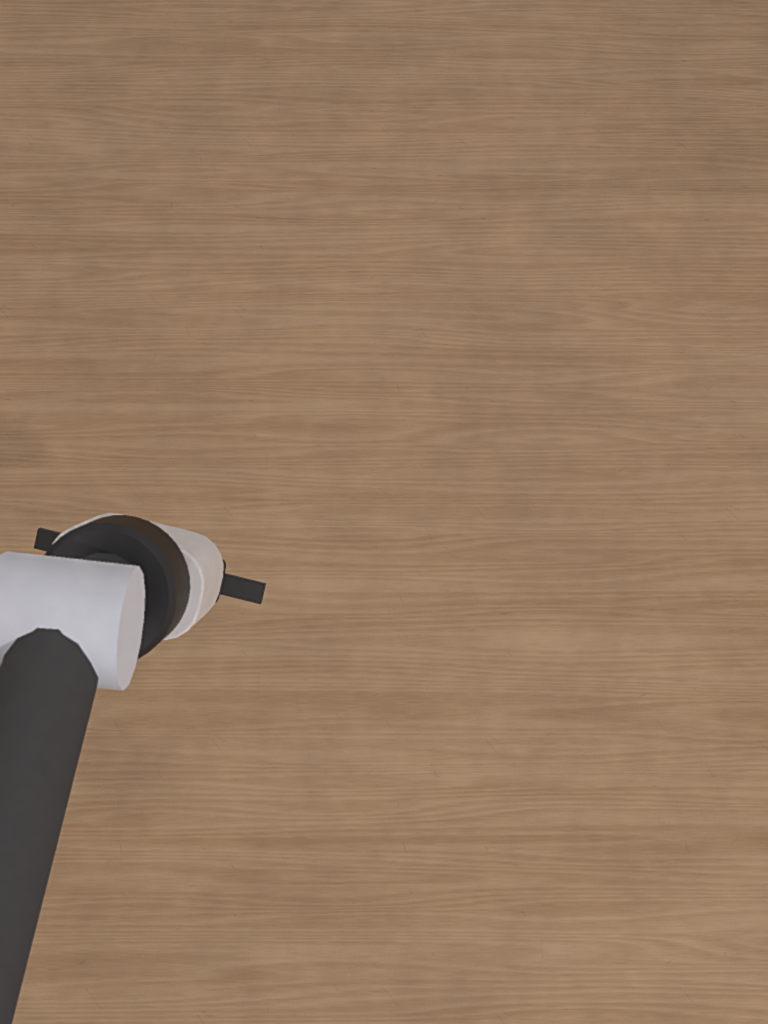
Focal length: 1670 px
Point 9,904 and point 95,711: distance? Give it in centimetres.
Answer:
about 44.0 cm
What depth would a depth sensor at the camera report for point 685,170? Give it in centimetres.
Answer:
about 130.4 cm
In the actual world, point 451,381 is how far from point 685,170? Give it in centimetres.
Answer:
about 27.8 cm
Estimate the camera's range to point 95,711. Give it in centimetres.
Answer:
about 105.3 cm
